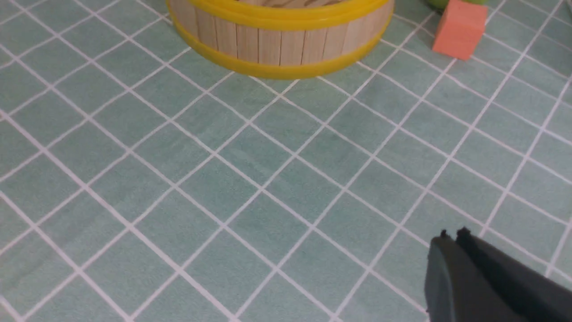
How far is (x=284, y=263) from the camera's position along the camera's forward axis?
0.879 ft

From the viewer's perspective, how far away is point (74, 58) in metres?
0.351

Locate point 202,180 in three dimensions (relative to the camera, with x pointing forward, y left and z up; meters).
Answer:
(0.297, 0.068, -0.008)

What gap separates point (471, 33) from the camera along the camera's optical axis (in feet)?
1.178

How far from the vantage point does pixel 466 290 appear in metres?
0.085

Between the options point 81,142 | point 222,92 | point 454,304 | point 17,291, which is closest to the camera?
point 454,304

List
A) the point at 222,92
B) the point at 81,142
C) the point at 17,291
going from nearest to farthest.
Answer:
the point at 17,291
the point at 81,142
the point at 222,92

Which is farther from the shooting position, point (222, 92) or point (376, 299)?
point (222, 92)

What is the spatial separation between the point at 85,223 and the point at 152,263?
5.6cm

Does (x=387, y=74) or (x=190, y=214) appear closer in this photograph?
(x=190, y=214)

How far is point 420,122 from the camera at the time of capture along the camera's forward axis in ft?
1.110

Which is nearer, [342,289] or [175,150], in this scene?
[342,289]

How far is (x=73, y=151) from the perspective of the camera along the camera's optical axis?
303mm

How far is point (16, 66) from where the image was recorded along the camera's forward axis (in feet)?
1.121

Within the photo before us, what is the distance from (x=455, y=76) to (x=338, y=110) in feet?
0.391

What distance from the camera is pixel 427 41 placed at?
1.282 feet

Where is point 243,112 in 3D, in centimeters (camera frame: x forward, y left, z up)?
(33.2, 4.2, 4.6)

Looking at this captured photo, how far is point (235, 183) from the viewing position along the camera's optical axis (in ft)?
0.974

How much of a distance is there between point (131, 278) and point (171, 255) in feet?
0.089

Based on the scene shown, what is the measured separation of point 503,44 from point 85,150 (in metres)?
0.387

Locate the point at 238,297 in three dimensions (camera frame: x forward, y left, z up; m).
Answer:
(0.255, 0.035, -0.081)

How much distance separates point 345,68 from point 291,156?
0.107 meters

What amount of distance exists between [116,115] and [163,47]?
0.268ft
